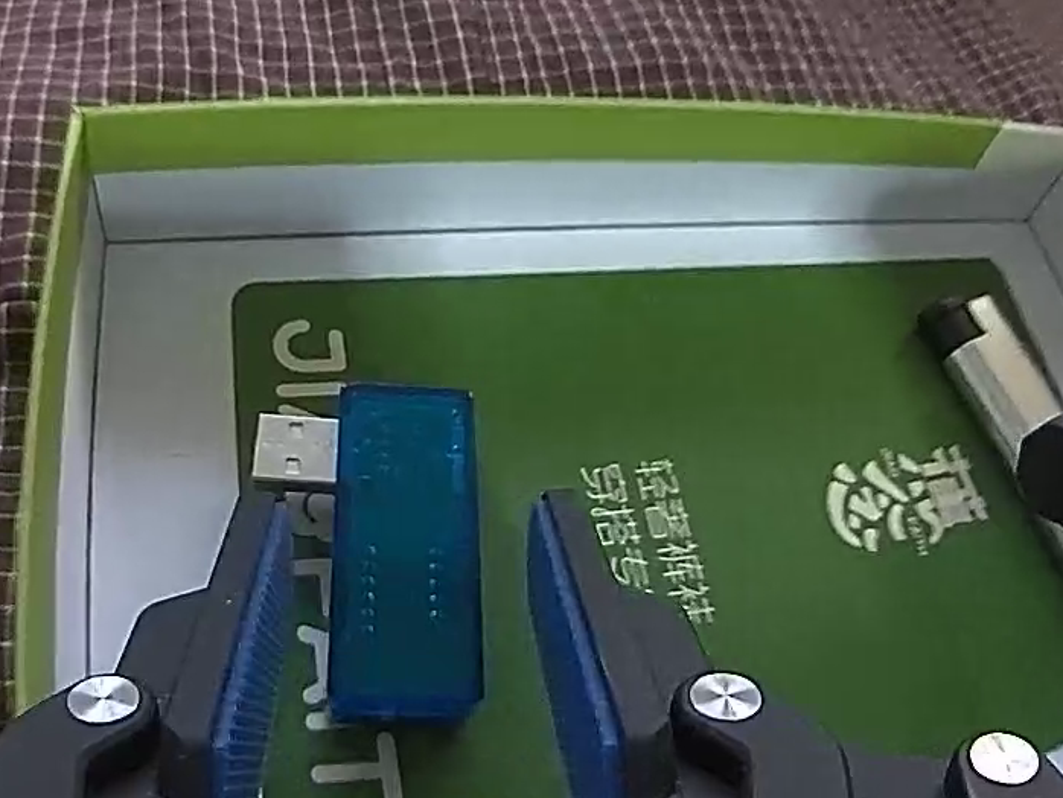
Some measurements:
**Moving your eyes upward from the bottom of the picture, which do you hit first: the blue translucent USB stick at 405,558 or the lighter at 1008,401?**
The blue translucent USB stick

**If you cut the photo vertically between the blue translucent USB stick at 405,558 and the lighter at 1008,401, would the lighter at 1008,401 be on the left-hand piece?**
No

